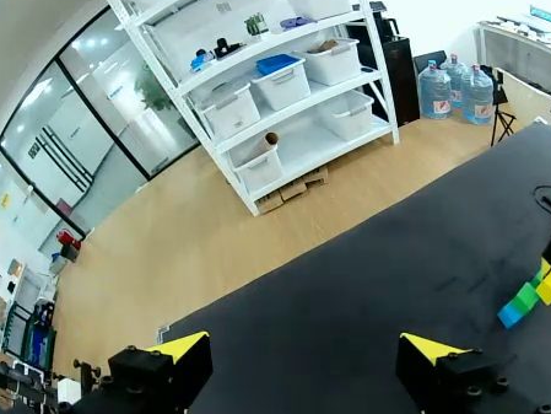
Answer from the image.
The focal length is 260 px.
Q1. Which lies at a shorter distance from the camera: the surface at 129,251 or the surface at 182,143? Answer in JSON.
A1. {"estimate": "surface at 129,251"}

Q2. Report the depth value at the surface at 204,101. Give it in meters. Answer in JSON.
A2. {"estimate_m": 1.38}

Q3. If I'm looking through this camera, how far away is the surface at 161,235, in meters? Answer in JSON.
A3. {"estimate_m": 2.11}

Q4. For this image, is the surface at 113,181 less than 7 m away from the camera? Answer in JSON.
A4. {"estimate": true}

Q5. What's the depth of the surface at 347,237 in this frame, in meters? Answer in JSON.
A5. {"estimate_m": 0.45}

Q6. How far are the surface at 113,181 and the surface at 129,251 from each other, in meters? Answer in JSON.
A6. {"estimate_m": 1.25}

